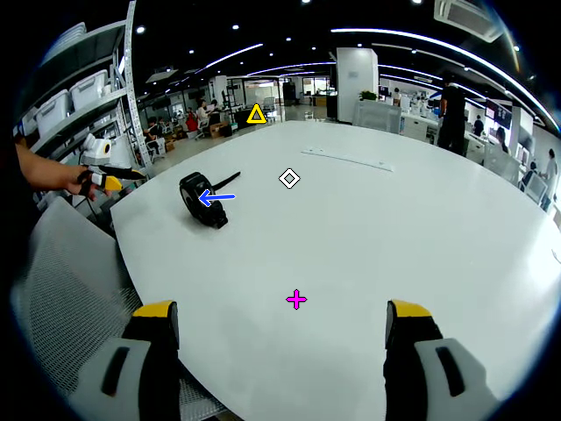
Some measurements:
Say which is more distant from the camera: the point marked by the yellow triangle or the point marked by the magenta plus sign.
the point marked by the yellow triangle
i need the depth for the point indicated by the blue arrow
0.289 m
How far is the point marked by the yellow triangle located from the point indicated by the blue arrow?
5.648 m
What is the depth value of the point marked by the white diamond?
0.431 m
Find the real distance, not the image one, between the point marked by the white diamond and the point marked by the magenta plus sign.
0.297 m
